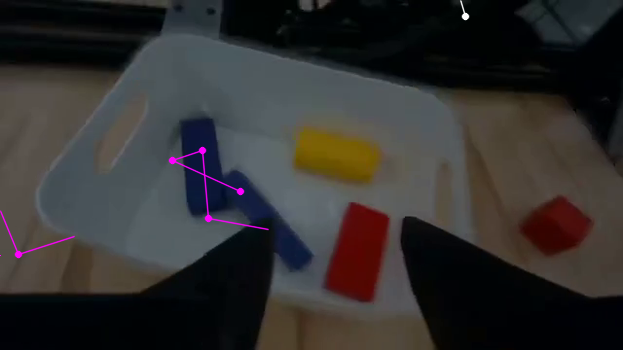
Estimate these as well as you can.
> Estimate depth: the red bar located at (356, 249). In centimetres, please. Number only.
21.0
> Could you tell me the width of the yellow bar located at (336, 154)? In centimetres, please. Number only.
3.3
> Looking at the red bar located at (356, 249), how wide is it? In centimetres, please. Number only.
3.2
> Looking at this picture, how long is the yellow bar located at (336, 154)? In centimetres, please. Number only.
6.2
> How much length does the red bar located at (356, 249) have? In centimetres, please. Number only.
6.2
